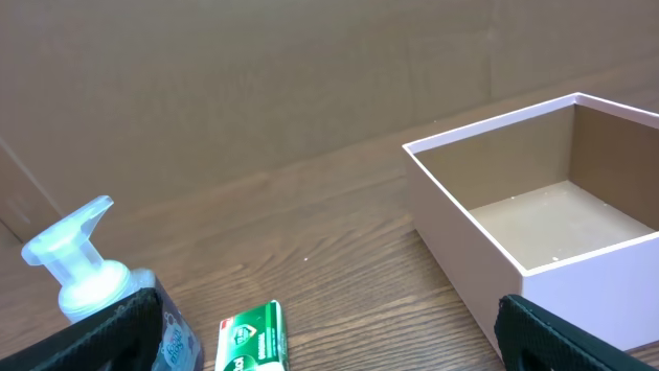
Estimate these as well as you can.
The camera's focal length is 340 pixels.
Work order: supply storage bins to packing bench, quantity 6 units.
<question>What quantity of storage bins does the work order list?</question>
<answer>6 units</answer>
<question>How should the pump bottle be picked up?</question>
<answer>Grip its body, keeping off the pump head.</answer>
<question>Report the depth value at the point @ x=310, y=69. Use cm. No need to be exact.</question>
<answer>55 centimeters</answer>
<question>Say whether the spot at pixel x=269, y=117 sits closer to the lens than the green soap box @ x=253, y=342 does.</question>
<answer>Nope</answer>
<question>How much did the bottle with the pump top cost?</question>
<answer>The photo can't tell me that.</answer>
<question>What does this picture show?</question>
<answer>Dark gripper fingers reach over a brown wood-grain surface holding a pump bottle, a small green and white package and an open, empty white bin.</answer>
